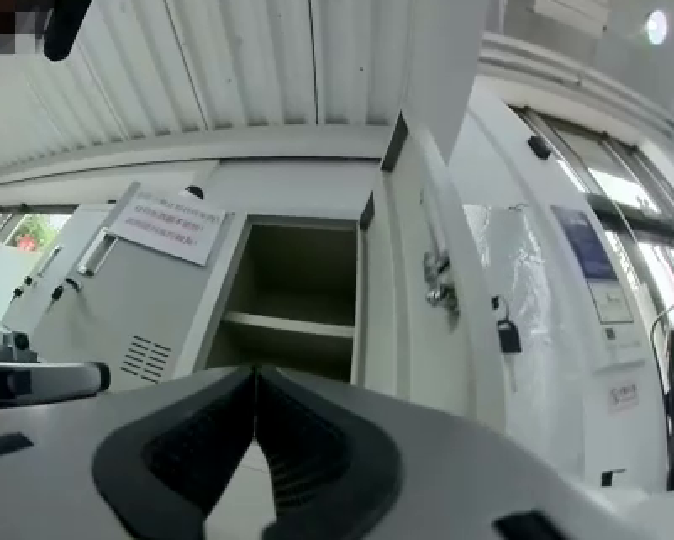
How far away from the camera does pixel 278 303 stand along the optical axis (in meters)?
0.755

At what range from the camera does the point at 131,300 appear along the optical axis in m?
0.344

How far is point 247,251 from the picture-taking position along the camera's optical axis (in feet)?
1.842

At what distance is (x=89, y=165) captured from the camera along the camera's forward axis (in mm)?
1260

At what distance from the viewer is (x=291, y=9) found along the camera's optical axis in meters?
0.845

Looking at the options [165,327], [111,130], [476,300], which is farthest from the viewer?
[111,130]

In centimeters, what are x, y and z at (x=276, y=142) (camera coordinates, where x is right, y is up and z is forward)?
(-31.5, 72.7, 130.2)

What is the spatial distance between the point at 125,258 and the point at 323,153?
1.242 meters

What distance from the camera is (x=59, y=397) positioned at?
0.112m

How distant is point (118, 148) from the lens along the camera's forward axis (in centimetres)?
126.7

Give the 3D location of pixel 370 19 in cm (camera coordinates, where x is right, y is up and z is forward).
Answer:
(24.9, 115.9, 91.5)

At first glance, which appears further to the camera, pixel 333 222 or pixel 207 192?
pixel 207 192

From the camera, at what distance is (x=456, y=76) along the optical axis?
94.8cm

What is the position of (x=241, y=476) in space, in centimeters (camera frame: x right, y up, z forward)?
(-10.8, -28.5, 28.0)

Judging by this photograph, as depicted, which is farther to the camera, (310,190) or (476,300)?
(310,190)

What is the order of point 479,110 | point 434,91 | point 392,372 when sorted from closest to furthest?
point 392,372
point 434,91
point 479,110

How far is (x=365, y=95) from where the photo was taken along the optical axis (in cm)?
125.2

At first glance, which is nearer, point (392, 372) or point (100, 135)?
point (392, 372)

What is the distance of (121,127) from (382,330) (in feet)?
6.968

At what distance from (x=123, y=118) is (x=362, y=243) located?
194.7 cm

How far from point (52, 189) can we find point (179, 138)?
1552 mm

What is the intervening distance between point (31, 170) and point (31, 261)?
100.3 centimetres

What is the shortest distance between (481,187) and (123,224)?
64.08 inches
